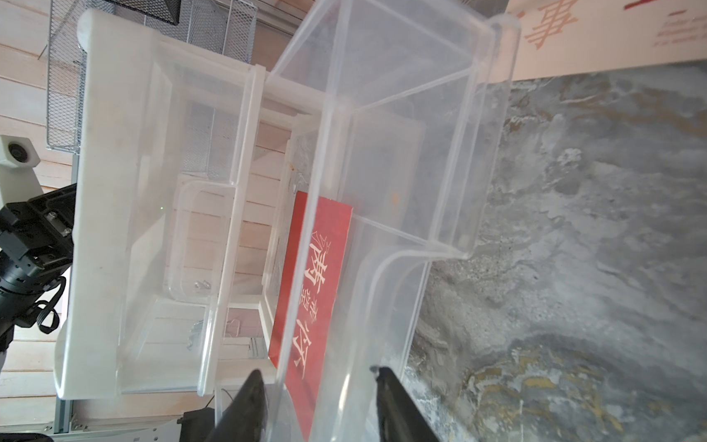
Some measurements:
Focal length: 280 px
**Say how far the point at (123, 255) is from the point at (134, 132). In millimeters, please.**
71

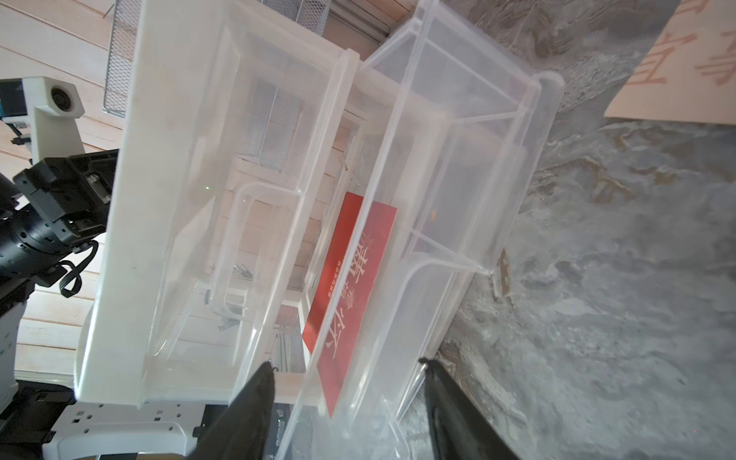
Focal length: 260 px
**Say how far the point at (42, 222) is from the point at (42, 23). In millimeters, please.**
519

